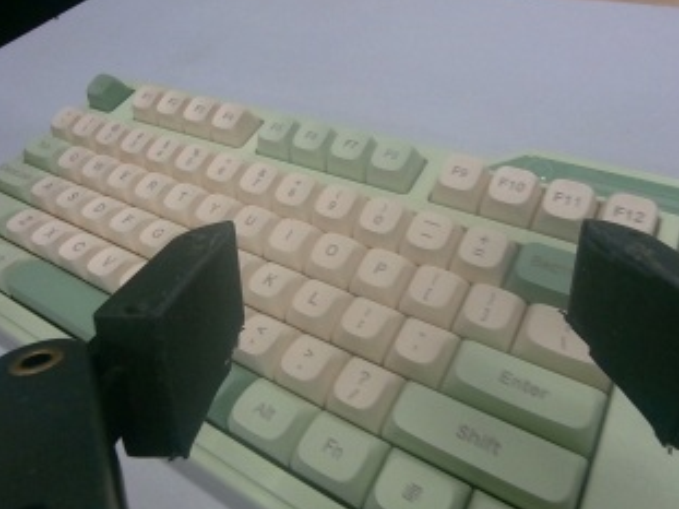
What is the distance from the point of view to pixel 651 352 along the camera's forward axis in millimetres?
74

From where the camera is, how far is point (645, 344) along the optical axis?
0.076m

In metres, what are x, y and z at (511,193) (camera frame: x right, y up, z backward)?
(0.059, 0.021, -0.157)

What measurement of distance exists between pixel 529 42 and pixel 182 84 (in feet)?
0.748

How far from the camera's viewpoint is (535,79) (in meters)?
0.257

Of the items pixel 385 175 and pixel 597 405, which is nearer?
pixel 597 405

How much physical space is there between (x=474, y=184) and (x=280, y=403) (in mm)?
96

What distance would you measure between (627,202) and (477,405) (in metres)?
0.080

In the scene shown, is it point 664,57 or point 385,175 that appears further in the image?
point 664,57

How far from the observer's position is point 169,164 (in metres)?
0.214

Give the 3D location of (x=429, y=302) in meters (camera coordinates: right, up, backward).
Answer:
(0.028, -0.015, -0.145)

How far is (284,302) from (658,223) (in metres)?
0.125

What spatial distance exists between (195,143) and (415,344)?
149mm

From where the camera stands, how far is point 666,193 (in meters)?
0.152

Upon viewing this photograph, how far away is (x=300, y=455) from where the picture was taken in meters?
0.127

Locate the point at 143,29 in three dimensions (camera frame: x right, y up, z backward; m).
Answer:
(-0.162, 0.187, -0.402)

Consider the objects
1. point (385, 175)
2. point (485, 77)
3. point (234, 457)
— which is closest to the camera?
point (234, 457)

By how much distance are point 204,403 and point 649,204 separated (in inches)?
5.44

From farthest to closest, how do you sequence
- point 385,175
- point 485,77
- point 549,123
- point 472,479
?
point 485,77
point 549,123
point 385,175
point 472,479

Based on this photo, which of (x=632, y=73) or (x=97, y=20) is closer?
(x=632, y=73)

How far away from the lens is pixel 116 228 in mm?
197

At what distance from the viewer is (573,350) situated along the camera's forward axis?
0.126 m

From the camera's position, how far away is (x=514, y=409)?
122mm
